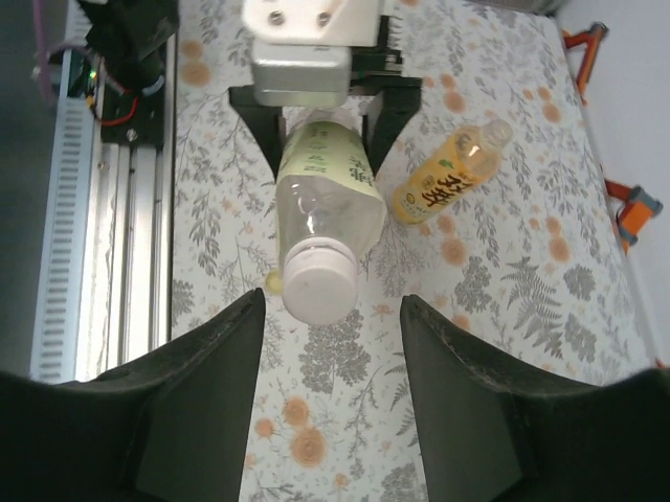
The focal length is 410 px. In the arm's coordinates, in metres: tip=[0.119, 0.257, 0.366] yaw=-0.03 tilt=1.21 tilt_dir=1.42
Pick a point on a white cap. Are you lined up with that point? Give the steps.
White cap: pixel (319, 291)
Going straight down, the gripper lands at: (324, 307)
Gap right in the image ≈ -0.003 m
Gap up in the image ≈ 0.005 m
Image right, in the arm's axes = (cos(yaw), sin(yaw)) = (cos(-0.03), sin(-0.03)) = (1.000, -0.030)
Image up, in the arm's axes = (-sin(yaw), cos(yaw)) = (0.030, 1.000)
Move = gap right · image right + gap up · image up = -0.003 · (1.000, -0.030) + 0.005 · (0.030, 1.000) = (-0.003, 0.005) m
Goal = tip + move = (0.119, 0.257) + (-0.003, 0.005) = (0.116, 0.262) m
Length of the move = √((-0.003)² + 0.005²) = 0.006 m
Lined up (within 0.02 m)? 0.006 < 0.02, so yes
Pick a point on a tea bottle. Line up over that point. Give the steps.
Tea bottle: pixel (325, 199)
Going straight down, the gripper lands at: (324, 307)
Gap right in the image ≈ 0.001 m
Gap up in the image ≈ 0.050 m
Image right, in the arm's axes = (cos(yaw), sin(yaw)) = (cos(-0.03), sin(-0.03)) = (1.000, -0.030)
Image up, in the arm's axes = (-sin(yaw), cos(yaw)) = (0.030, 1.000)
Move = gap right · image right + gap up · image up = 0.001 · (1.000, -0.030) + 0.050 · (0.030, 1.000) = (0.003, 0.050) m
Goal = tip + move = (0.119, 0.257) + (0.003, 0.050) = (0.122, 0.307) m
Length of the move = √(0.003² + 0.050²) = 0.050 m
Lined up to begin with (within 0.02 m)? 0.050 ≥ 0.02, so no
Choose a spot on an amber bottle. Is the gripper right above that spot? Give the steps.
Amber bottle: pixel (448, 180)
Going straight down, the gripper lands at: (324, 307)
Gap right in the image ≈ 0.194 m
Gap up in the image ≈ 0.189 m
Image right, in the arm's axes = (cos(yaw), sin(yaw)) = (cos(-0.03), sin(-0.03)) = (1.000, -0.030)
Image up, in the arm's axes = (-sin(yaw), cos(yaw)) = (0.030, 1.000)
Move = gap right · image right + gap up · image up = 0.194 · (1.000, -0.030) + 0.189 · (0.030, 1.000) = (0.200, 0.183) m
Goal = tip + move = (0.119, 0.257) + (0.200, 0.183) = (0.319, 0.440) m
Length of the move = √(0.200² + 0.183²) = 0.271 m
Lined up (within 0.02 m)? 0.271 ≥ 0.02, so no
